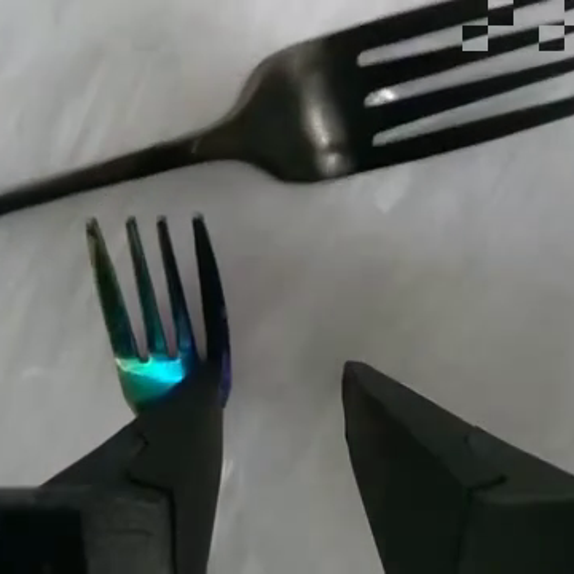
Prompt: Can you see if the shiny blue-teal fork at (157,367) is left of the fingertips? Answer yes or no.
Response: yes

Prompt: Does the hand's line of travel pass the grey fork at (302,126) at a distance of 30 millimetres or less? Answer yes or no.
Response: no

